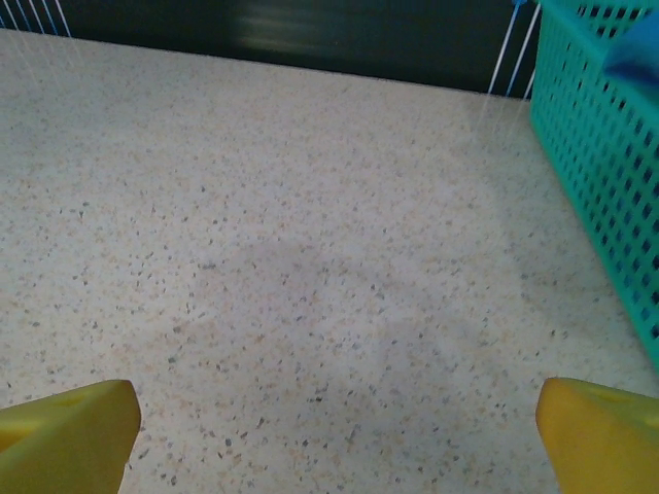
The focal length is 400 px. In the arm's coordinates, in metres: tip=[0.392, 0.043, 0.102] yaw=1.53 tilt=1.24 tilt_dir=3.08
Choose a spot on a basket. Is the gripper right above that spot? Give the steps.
Basket: at (595, 122)
Where the gripper would land: below the image
Offset right in the image ≈ 0.156 m
Offset up in the image ≈ 0.182 m
Image right, in the arm's axes = (cos(yaw), sin(yaw)) = (cos(1.53), sin(1.53)) = (0.041, 0.999)
Image up, in the arm's axes = (-sin(yaw), cos(yaw)) = (-0.999, 0.041)
Move = offset right × image right + offset up × image up = 0.156 × (0.041, 0.999) + 0.182 × (-0.999, 0.041) = (-0.175, 0.163) m
Goal = tip + move = (0.392, 0.043) + (-0.175, 0.163) = (0.217, 0.206) m
Length of the move = √((-0.175)² + 0.163²) = 0.239 m
Lined up (within 0.02 m)? 0.239 ≥ 0.02, so no
